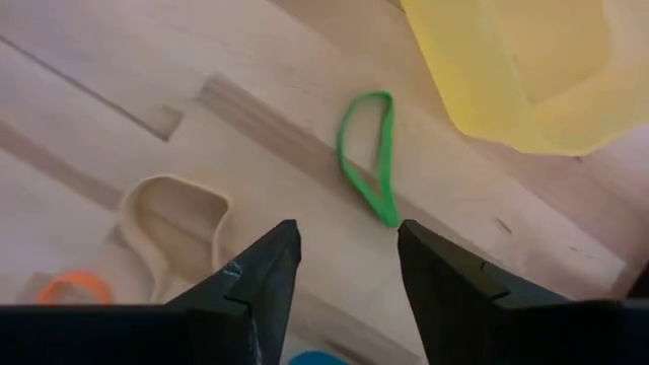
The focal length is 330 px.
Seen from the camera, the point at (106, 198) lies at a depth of 6.4 inches.
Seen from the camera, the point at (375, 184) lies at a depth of 7.1 inches.
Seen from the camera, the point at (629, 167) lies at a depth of 7.8 inches.
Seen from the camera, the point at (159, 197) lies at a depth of 6.5 inches.
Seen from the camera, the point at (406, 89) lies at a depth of 7.0 inches.
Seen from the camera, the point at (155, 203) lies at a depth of 6.5 inches.
